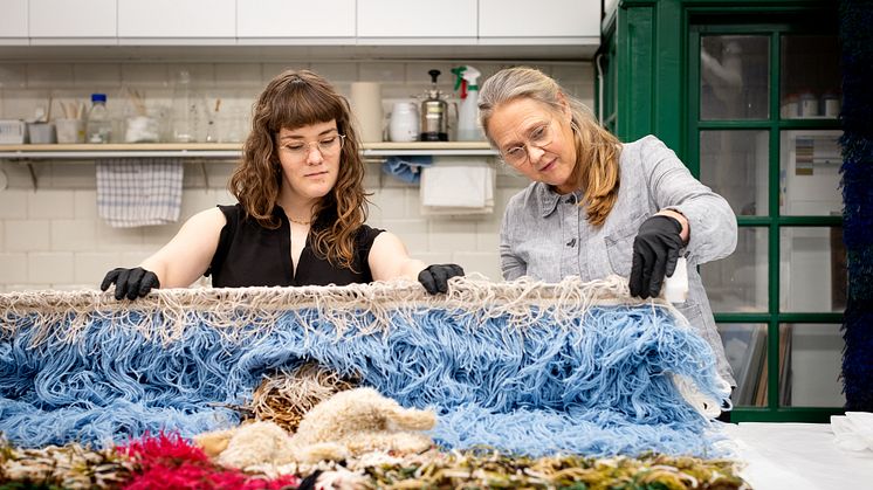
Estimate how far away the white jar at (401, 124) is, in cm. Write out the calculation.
Opposite edges: (403, 100), (403, 142)
Physical size ~ 16.9 cm
Apparent size = 142 - 100 = 42 px
Focal length ~ 730 px
Distance from the camera = focal length * physical size / apparent size = 730 * 16.9 / 42 = 293.7 cm
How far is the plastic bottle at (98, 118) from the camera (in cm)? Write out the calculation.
Opposite edges: (98, 93), (98, 143)
Physical size ~ 20.9 cm
Apparent size = 143 - 93 = 50 px
Distance from the camera = focal length * physical size / apparent size = 730 * 20.9 / 50 = 305.1 cm
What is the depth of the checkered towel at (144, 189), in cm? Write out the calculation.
Opposite edges: (96, 193), (182, 193)
Physical size ~ 36.2 cm
Apparent size = 182 - 96 = 86 px
Distance from the camera = focal length * physical size / apparent size = 730 * 36.2 / 86 = 307.3 cm
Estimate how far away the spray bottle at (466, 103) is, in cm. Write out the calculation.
Opposite edges: (466, 65), (470, 141)
Physical size ~ 30.8 cm
Apparent size = sqrt((470 - 466)**2 + (141 - 65)**2) = 76 px
Distance from the camera = focal length * physical size / apparent size = 730 * 30.8 / 76 = 295.8 cm
